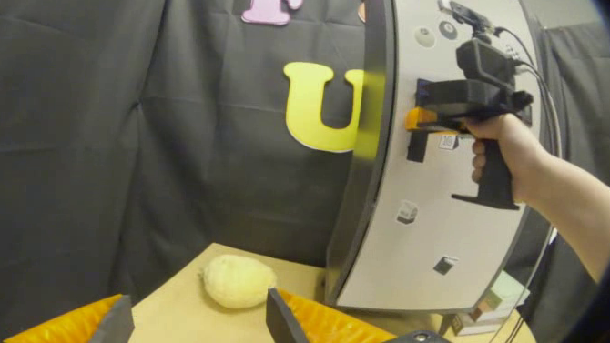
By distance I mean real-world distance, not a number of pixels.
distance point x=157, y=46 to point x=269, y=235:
890 millimetres.
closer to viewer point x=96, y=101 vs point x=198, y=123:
Point x=96, y=101.
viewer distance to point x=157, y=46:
893 millimetres.
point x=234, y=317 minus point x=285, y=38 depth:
-372 millimetres.
